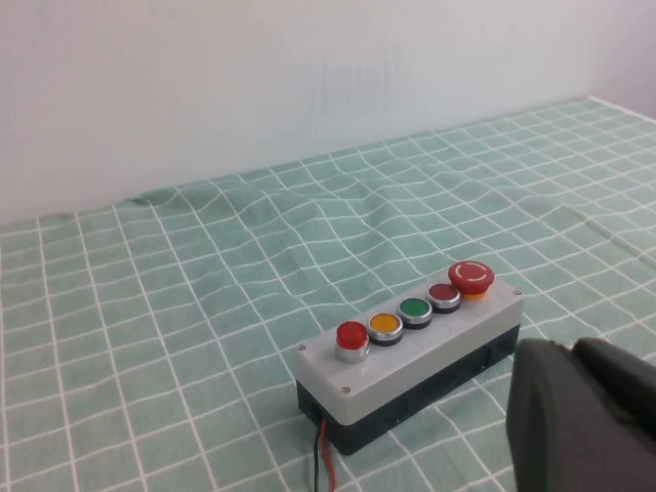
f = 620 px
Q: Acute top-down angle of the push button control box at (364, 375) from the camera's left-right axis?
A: 35 degrees.
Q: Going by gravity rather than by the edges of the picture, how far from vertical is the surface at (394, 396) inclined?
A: 1 degree.
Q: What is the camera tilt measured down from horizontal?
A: 34 degrees.
